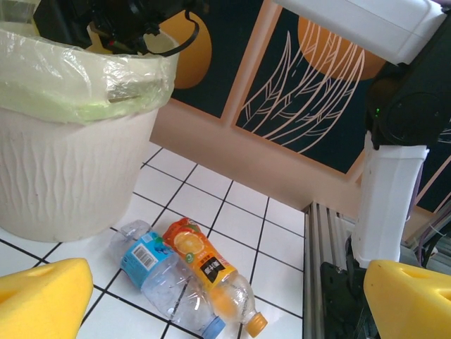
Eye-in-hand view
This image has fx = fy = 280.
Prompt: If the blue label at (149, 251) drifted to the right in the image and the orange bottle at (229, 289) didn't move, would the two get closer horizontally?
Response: yes

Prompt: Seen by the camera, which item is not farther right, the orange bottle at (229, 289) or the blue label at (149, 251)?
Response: the blue label

